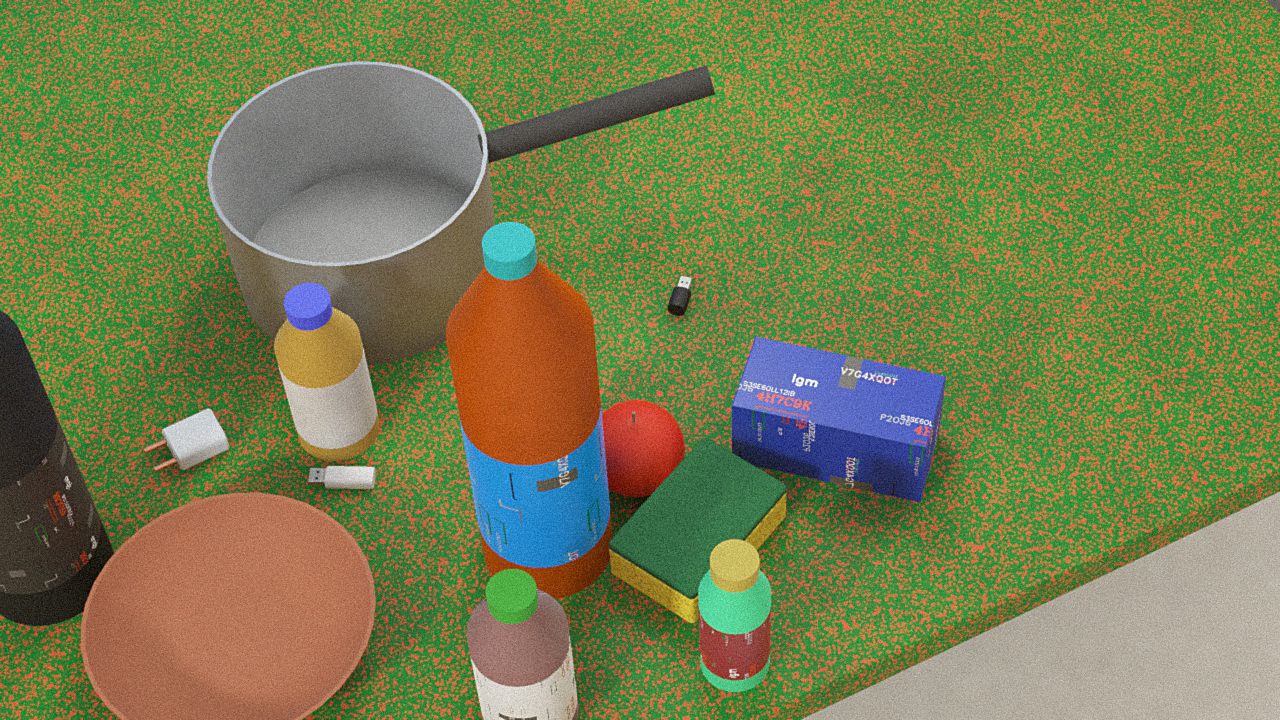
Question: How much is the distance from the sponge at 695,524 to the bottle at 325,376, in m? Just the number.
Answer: 0.27

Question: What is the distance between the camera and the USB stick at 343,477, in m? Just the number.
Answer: 1.47

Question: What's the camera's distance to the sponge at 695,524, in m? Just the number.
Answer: 1.40

